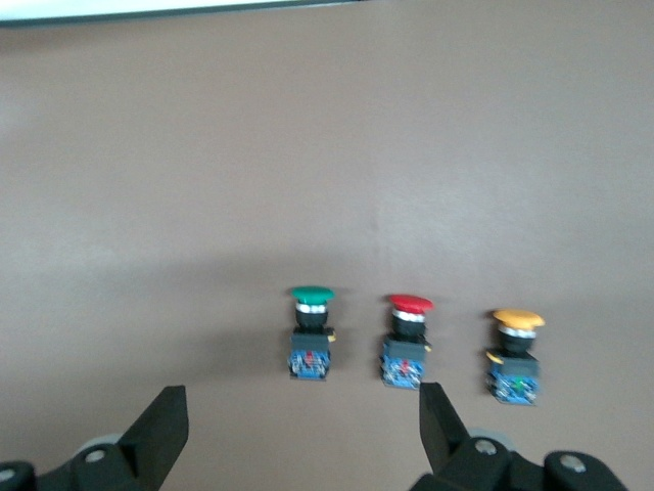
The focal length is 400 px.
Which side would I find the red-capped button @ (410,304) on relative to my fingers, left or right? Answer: right
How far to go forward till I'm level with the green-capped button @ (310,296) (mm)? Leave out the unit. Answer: 173
